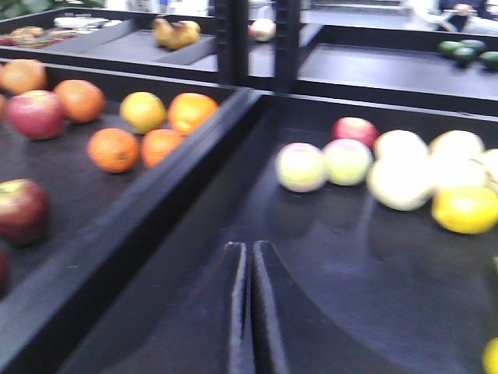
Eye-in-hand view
> How far away along the pointing direction is the yellow fruit at pixel <490, 348> from the gripper fingertips?
[1] 165 mm [2] 254 mm
[1] 165 mm
> If I want the fingers aimed exactly at the yellow fruit at pixel <490, 348>, how do I shift them without going forward?
[1] left 220 mm and up 199 mm [2] right 220 mm and up 199 mm [3] left 220 mm and down 199 mm [4] right 220 mm and down 199 mm
[4] right 220 mm and down 199 mm
